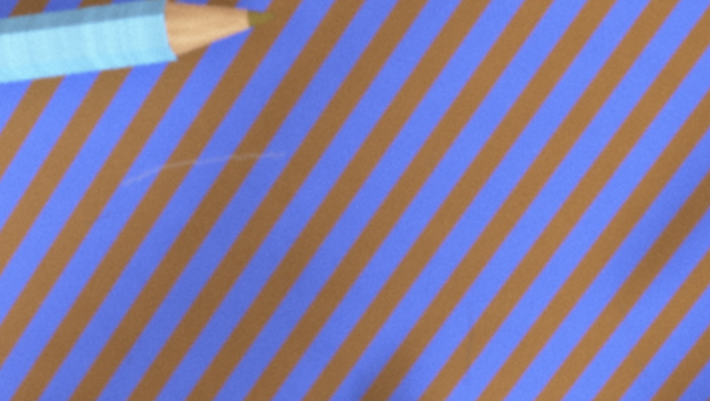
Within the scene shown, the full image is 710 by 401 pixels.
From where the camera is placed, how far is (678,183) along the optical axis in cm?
14.7

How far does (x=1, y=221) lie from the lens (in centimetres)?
15.2

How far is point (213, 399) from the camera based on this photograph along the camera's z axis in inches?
6.23

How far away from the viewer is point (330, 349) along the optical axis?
15.6cm

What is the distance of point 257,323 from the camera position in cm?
15.5

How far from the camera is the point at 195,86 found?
14.6cm

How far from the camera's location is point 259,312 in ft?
0.506

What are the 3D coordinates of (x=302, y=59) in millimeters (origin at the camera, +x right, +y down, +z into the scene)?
(-8, -22, 144)

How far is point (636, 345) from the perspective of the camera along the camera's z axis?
0.506 feet

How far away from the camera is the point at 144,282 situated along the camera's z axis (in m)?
0.154
